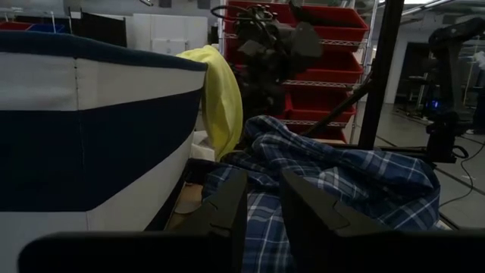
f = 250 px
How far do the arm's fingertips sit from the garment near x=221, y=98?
~8.9 in
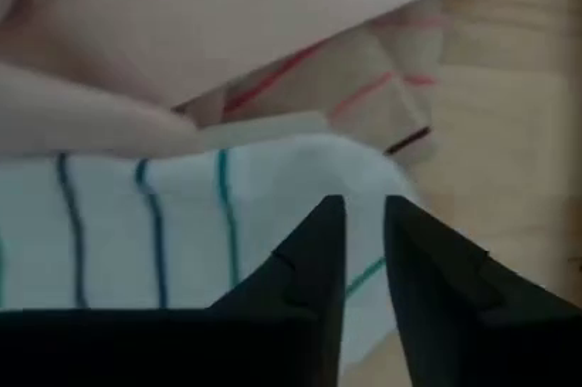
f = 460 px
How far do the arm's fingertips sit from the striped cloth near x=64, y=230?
~3.2 in
